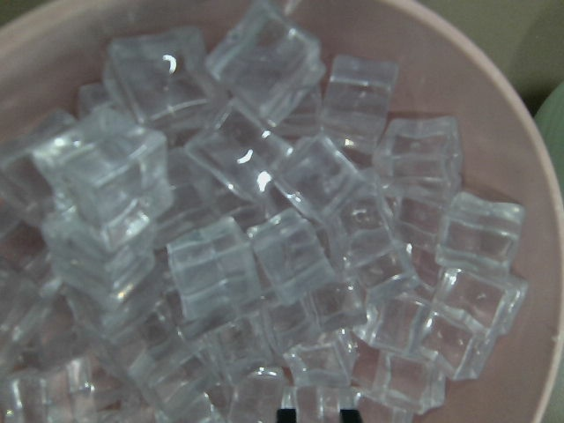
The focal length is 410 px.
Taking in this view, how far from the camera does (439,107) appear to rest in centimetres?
16.0

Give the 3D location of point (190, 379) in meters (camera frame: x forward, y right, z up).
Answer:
(0.151, -0.034, -0.063)

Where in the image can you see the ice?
(291, 256)

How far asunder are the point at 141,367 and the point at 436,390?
4.63 inches

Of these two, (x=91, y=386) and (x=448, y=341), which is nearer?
(x=91, y=386)

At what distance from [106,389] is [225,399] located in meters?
0.044

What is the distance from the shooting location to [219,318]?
0.488 feet

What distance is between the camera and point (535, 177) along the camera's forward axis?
0.143 meters

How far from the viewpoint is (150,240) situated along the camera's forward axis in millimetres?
135

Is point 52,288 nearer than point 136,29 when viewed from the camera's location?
Yes

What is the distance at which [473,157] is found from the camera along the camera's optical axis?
0.515 ft

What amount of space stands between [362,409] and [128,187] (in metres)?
0.131

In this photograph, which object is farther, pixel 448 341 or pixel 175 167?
pixel 448 341

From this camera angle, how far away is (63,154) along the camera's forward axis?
0.125 metres

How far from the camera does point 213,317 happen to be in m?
0.148

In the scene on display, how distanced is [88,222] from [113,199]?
0.010 m

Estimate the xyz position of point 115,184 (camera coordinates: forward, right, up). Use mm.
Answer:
(125, -51, 8)

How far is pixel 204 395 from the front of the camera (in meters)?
0.155
